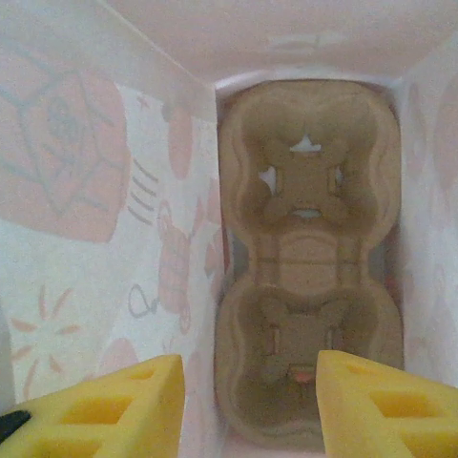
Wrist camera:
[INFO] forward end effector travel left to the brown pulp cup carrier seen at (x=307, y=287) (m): 0.108
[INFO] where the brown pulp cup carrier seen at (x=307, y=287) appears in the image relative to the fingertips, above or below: above
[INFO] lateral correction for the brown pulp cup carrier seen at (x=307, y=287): right
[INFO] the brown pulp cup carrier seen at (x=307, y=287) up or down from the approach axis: down
